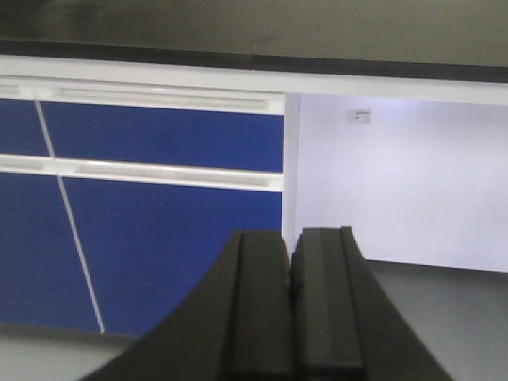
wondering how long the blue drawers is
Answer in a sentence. It's about 38.2 cm long.
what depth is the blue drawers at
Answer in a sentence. The depth is 75.4 cm.
